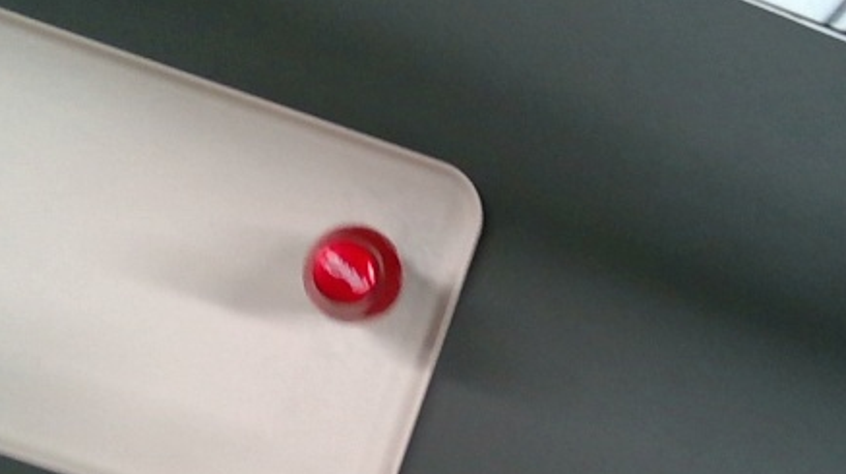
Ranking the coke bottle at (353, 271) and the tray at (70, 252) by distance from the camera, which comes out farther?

tray

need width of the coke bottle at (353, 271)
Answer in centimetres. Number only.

5.1

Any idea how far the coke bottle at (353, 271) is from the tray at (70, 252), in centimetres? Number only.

22.7

